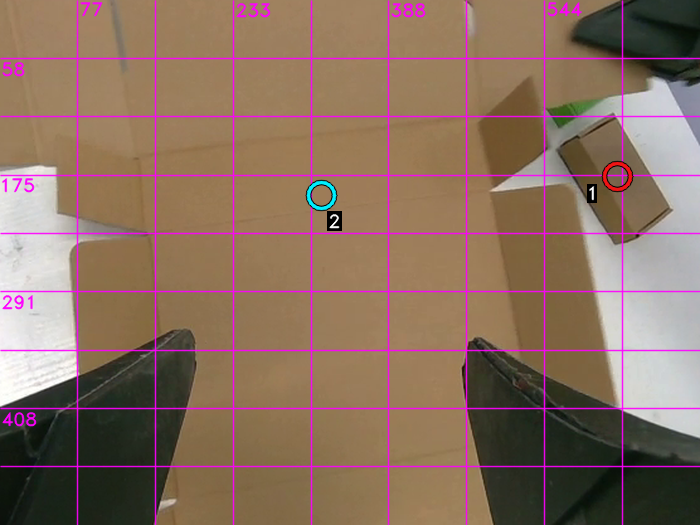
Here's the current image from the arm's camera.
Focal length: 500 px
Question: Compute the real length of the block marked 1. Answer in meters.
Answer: Best guess, 0.130m.

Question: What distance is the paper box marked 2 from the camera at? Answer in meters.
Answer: About 0.355m from the camera.

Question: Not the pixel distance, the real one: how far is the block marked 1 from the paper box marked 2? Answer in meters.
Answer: It's about 0.380m.

